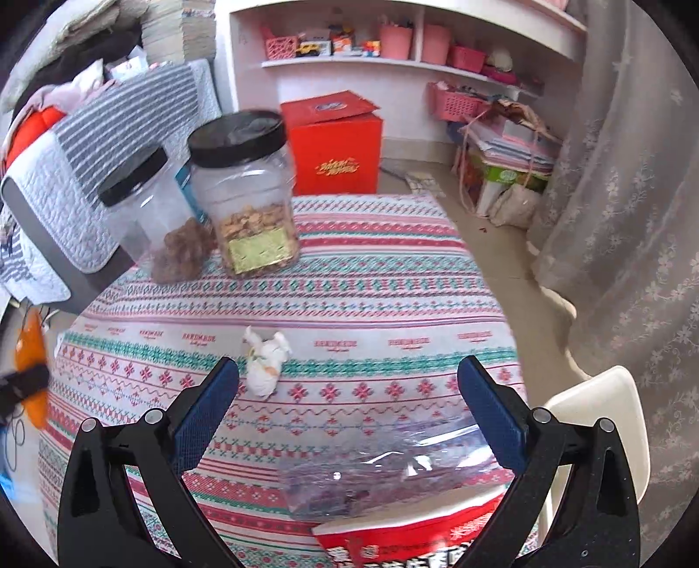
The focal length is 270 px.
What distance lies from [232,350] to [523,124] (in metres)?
0.849

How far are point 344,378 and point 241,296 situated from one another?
141 mm

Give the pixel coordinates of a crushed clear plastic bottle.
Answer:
(385, 464)

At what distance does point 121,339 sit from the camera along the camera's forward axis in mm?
236

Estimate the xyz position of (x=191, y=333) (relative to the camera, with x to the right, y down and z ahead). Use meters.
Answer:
(-0.168, 0.051, 0.248)

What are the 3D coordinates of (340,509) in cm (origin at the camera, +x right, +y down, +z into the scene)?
(-0.6, 14.7, 13.2)

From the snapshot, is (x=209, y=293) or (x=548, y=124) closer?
(x=209, y=293)

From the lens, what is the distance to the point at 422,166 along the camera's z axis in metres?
1.014

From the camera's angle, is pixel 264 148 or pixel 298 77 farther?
pixel 298 77

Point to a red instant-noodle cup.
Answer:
(410, 541)

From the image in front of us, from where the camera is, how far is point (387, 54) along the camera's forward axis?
61.1cm

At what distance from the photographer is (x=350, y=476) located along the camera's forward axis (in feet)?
0.478

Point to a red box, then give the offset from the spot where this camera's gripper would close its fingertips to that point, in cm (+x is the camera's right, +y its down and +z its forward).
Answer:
[335,143], offset (-3.8, -41.1, 51.3)

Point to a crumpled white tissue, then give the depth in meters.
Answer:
(264, 363), 0.216 meters

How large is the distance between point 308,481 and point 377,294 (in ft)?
0.640

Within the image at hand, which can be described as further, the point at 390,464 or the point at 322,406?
the point at 322,406

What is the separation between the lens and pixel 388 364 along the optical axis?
0.240 meters

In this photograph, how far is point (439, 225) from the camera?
36.1cm

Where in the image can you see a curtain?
(634, 196)

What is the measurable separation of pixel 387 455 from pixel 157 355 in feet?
0.811

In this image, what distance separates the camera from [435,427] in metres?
0.181

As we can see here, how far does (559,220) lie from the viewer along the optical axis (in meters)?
0.505
